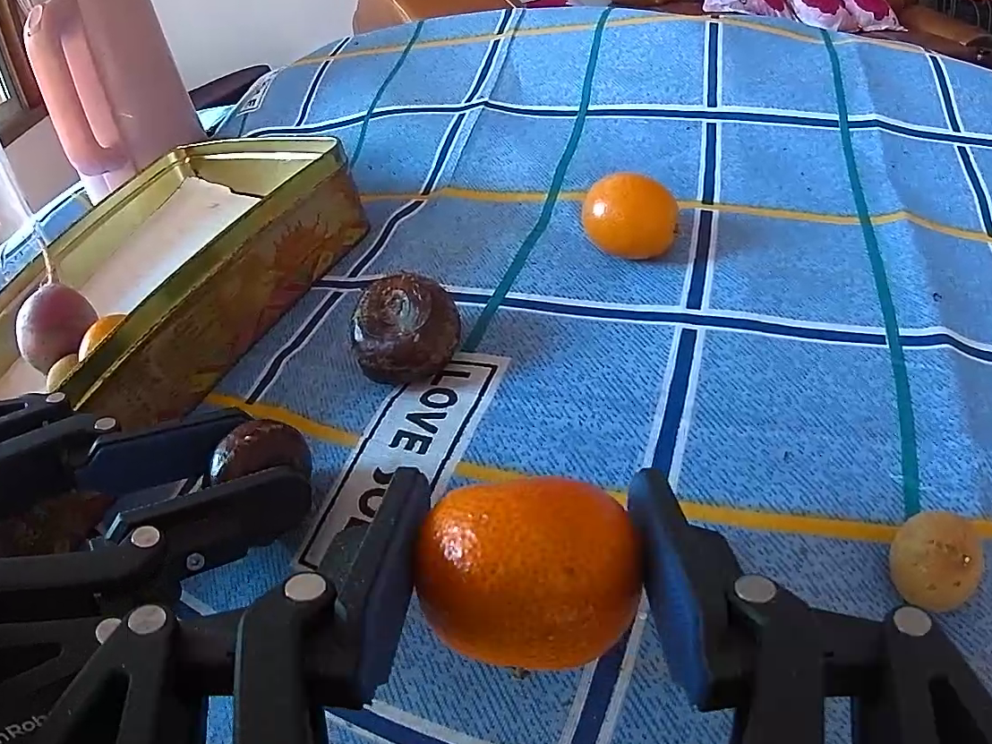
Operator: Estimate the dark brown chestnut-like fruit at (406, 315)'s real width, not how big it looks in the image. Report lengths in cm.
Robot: About 3.8 cm.
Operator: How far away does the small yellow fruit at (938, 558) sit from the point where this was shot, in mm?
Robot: 96 mm from the camera.
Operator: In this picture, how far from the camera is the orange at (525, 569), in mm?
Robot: The depth is 87 mm.
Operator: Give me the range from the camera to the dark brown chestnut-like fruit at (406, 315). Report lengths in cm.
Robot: It's 18.6 cm away.
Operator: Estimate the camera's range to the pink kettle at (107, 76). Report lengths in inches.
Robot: 12.6 in.
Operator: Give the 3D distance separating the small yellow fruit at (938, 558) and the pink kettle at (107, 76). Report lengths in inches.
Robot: Looks like 22.4 in.
